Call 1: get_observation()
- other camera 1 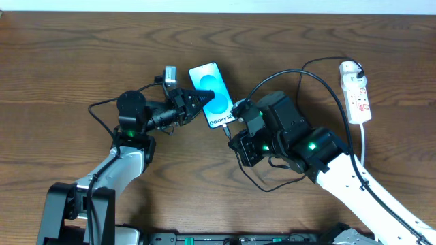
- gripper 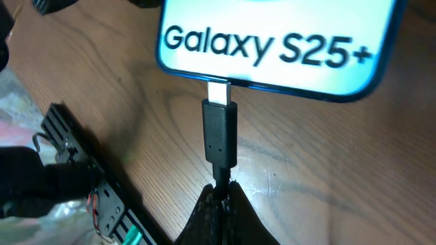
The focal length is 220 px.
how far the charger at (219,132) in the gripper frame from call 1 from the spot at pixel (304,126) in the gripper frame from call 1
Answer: ~20.4 centimeters.
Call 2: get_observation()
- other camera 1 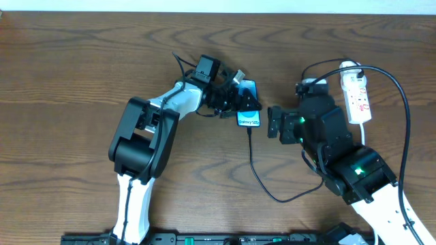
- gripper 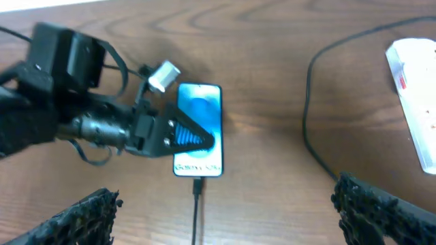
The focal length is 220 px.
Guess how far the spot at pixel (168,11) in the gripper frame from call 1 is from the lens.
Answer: ~7.7 centimeters.
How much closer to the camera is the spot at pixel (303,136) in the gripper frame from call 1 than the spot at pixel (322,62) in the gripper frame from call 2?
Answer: 13.2 centimeters.
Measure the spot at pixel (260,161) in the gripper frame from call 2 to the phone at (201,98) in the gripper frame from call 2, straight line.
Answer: ~14.6 centimeters.
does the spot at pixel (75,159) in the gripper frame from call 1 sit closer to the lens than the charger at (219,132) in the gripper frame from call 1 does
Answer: No.
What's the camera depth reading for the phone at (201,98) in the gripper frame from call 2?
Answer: ~38.9 centimeters.
